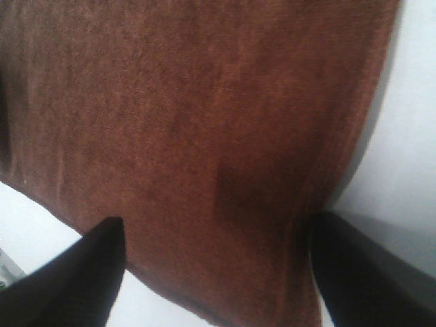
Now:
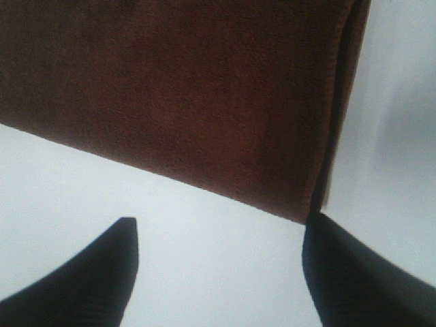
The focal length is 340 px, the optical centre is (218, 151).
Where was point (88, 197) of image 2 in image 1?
out of view
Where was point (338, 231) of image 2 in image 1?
on the gripper
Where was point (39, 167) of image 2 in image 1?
out of view
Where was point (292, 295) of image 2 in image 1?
out of view
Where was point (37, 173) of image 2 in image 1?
out of view
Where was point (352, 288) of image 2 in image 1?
on the gripper
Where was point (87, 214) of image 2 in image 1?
out of view
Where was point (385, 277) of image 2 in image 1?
on the gripper
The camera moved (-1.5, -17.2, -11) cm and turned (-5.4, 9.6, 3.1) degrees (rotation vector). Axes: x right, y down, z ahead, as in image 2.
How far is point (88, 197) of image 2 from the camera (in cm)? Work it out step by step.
Same point in image 1: out of view, so can't triangulate
Estimated depth ≈ 27.2 cm
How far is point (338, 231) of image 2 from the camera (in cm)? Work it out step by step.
Same point in image 1: it moves with the camera, so can't triangulate
Estimated depth ≈ 10.1 cm
